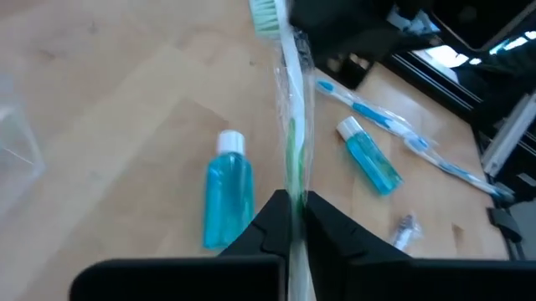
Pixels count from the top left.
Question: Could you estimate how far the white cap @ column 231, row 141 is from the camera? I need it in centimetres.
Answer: About 21.5cm.

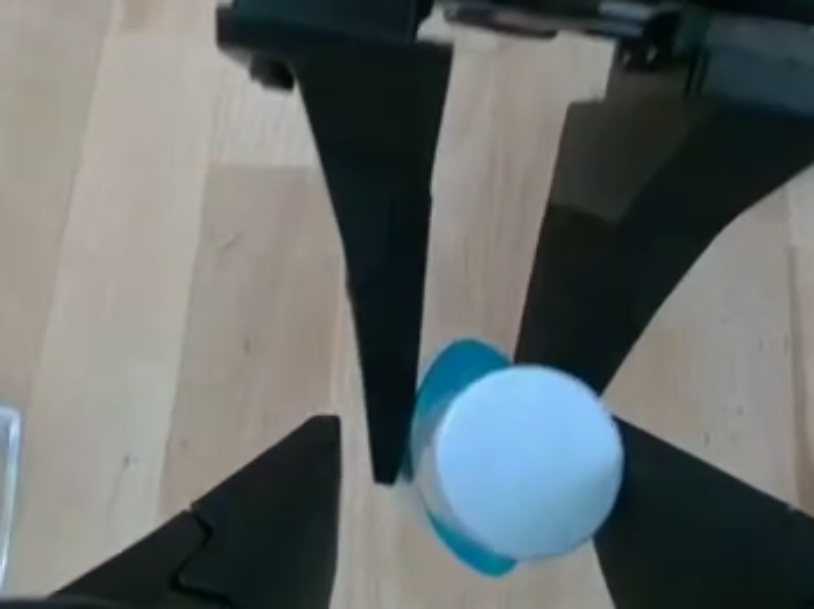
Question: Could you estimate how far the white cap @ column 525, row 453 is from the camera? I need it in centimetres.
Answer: About 8.6cm.

